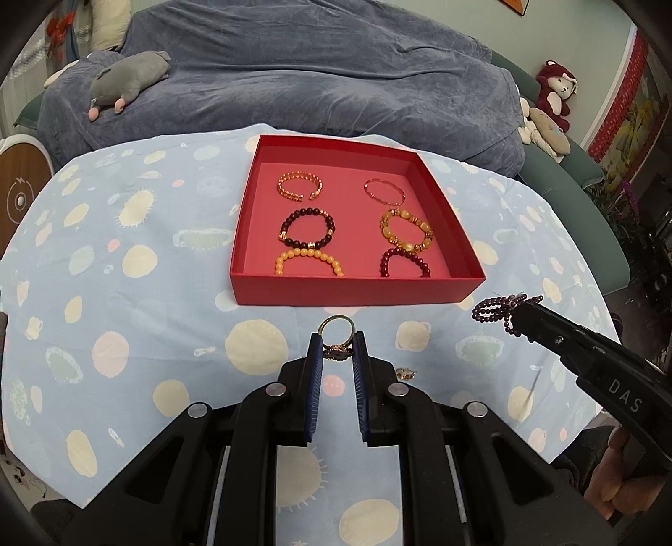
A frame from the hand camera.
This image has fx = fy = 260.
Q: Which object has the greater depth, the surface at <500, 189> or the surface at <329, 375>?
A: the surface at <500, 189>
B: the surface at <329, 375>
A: A
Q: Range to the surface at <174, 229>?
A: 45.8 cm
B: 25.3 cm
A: B
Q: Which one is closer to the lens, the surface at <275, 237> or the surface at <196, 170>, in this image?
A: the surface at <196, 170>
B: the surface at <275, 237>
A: B
